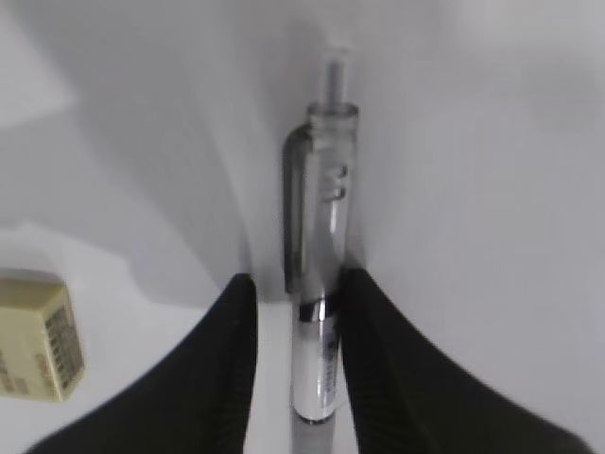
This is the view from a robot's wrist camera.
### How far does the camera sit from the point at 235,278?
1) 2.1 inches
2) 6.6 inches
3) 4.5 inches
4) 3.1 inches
3

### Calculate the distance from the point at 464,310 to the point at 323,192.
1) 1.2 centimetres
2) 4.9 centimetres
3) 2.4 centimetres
2

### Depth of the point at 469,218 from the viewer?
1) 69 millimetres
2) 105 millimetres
2

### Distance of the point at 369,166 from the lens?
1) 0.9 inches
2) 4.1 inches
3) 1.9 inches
2

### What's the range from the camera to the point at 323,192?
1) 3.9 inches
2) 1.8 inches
1

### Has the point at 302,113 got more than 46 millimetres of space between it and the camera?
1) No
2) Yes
2

